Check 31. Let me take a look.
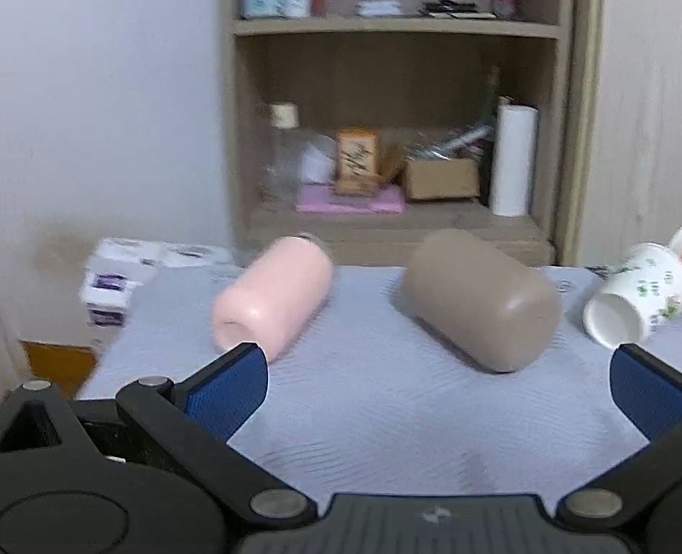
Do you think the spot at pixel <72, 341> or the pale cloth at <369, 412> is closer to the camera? The pale cloth at <369, 412>.
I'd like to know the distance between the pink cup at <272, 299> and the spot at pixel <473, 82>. I get 74.8 cm.
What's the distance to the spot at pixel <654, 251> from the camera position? Depth: 38.5 cm.
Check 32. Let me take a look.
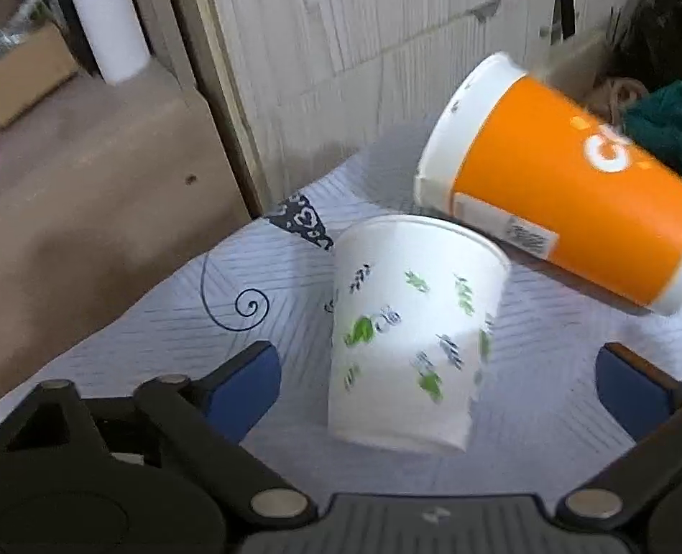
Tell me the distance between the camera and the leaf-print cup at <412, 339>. The camera is 18.3 cm from the leaf-print cup at <412, 339>.
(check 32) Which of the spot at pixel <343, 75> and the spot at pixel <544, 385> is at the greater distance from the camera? The farther one is the spot at pixel <343, 75>.
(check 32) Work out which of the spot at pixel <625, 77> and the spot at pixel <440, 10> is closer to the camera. It's the spot at pixel <440, 10>.
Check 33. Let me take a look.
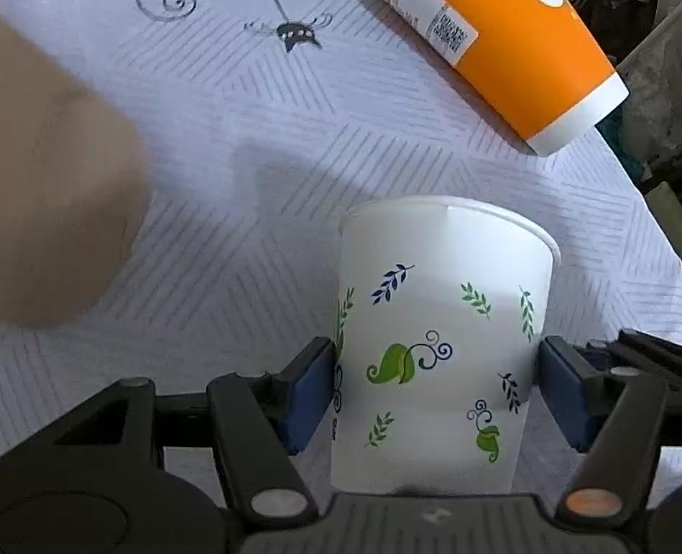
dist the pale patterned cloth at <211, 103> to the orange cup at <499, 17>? roughly 13.4 cm
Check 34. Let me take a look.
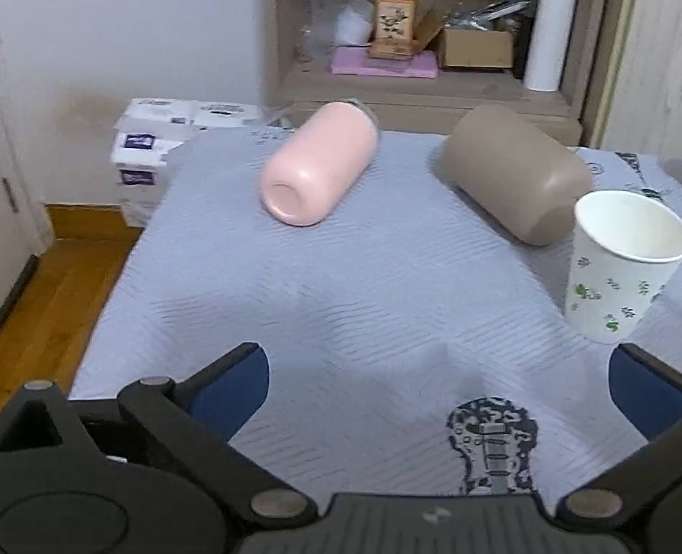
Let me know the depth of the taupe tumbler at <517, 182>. Approximately 35.7 cm.
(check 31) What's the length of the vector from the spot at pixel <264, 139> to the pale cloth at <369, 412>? 66.1 cm or so.
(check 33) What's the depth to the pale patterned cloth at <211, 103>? 21.8 cm or so.
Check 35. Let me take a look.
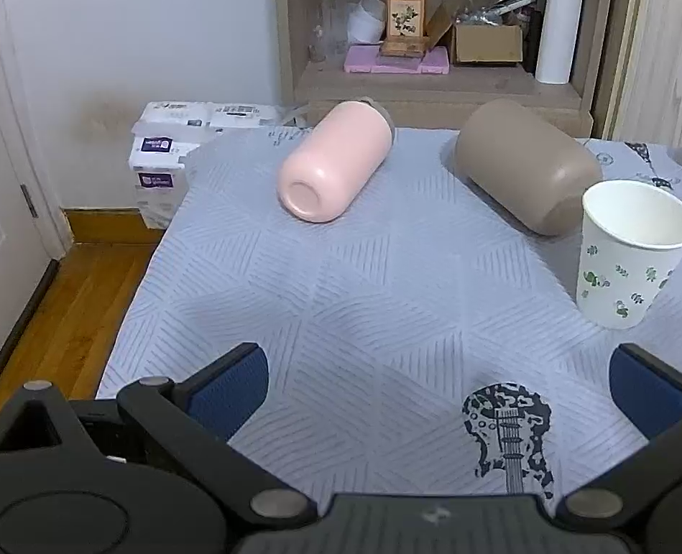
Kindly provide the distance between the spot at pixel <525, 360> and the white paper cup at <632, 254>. 9.1 cm
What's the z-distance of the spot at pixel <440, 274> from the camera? It's 36.9 cm away.
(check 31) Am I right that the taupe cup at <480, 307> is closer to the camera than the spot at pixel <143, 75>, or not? Yes.
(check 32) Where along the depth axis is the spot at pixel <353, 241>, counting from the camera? The camera is 20.8 cm from the spot at pixel <353, 241>.
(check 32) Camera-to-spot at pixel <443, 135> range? Its depth is about 22.0 cm.
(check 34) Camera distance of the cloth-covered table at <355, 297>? That's 35.0 cm.
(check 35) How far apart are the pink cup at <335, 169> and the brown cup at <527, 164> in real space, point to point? Approximately 14.0 cm.
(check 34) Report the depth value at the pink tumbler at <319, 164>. Close to 37.8 cm.
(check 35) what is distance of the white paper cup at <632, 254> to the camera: Somewhere near 27.1 cm.
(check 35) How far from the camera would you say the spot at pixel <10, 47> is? About 110.4 cm from the camera.
